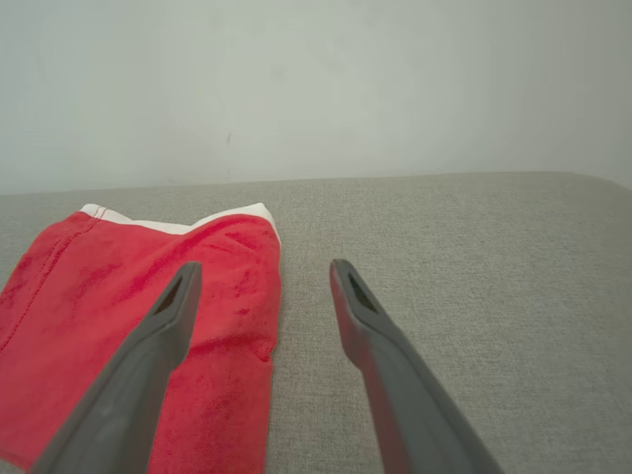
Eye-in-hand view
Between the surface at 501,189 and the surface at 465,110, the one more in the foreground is the surface at 501,189.
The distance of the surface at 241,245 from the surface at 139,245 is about 0.069 m.
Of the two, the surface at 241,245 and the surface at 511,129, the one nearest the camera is the surface at 241,245.
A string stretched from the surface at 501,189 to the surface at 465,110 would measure 0.188 m.
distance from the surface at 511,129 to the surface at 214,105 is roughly 0.432 m
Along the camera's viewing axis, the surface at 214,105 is 0.483 m out.
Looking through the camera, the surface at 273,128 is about 0.503 m away.
